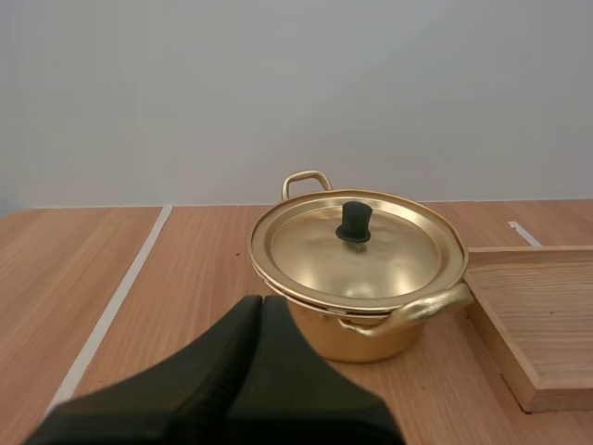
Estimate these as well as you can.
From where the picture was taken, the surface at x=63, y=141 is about 440 mm away.
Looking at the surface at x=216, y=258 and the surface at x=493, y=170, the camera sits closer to the surface at x=216, y=258.
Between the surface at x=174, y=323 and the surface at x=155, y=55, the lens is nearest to the surface at x=174, y=323.
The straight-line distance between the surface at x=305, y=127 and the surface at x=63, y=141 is 297 mm.
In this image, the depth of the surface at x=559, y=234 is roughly 432 mm.
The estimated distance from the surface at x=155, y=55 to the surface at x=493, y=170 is 444 mm.
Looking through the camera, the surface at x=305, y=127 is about 443 mm away.
